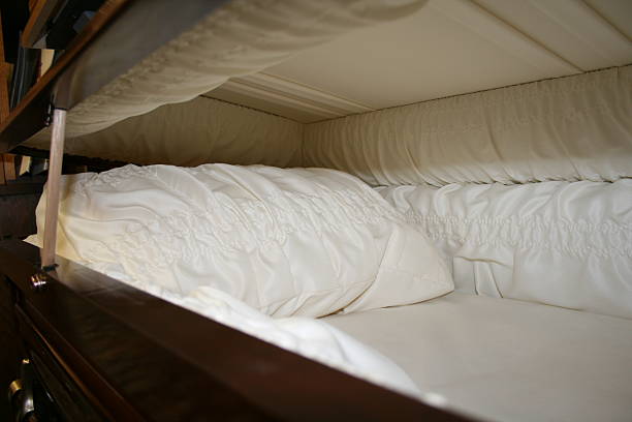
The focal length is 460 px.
is the spot at (613,255) nearer to camera compared to the spot at (526,2)
Answer: No.
Depth comparison between the spot at (404,254) and the white pillow located at (251,236): which is farther?
Answer: The spot at (404,254) lies farther out.
How much distance lies between the spot at (613,255) and the white pillow located at (251,236), point to point? (in inches)
Answer: Just about 18.8 inches.
How far is the spot at (443,207) from where the picture was taken? (in inches)
Answer: The depth is 30.7 inches.
Estimate the real-world distance between the spot at (443,207) and the spot at (526,2). (in inches)
Answer: I'd say 14.6 inches.
